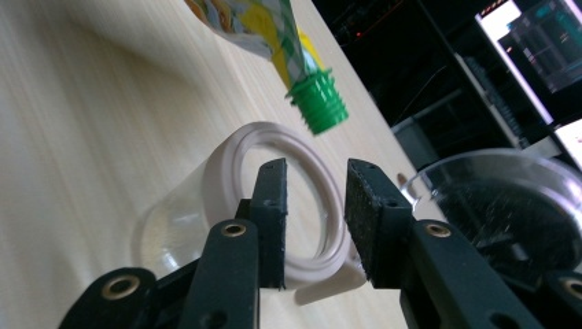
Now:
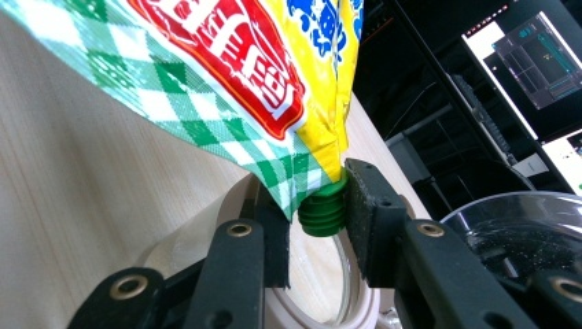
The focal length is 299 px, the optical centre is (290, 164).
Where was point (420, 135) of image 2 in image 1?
[430, 119]
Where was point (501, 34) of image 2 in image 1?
[517, 14]
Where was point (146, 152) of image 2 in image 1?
[150, 123]
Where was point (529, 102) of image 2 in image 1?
[544, 84]
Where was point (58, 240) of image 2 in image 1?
[75, 193]
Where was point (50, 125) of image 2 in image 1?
[65, 96]
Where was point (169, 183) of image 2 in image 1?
[171, 150]
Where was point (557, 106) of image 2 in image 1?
[574, 88]
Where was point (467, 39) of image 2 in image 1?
[481, 19]
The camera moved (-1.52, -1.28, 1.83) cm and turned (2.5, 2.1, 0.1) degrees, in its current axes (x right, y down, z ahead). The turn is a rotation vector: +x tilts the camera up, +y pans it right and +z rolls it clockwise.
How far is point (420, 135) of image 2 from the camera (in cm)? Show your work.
Match in image 1: (430, 119)
Lens distortion: small
Corrected for the turn = (430, 119) rotated by (-2.5, -2.1, -0.1) degrees = (416, 133)
Disparity in x = 416 - 420 = -4 px, too small to triangulate
Estimated depth: about 167.3 cm
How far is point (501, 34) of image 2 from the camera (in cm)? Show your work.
Match in image 1: (517, 14)
Lens distortion: small
Corrected for the turn = (517, 14) rotated by (-2.5, -2.1, -0.1) degrees = (496, 33)
Disparity in x = 496 - 501 = -5 px, too small to triangulate
Estimated depth: about 142.2 cm
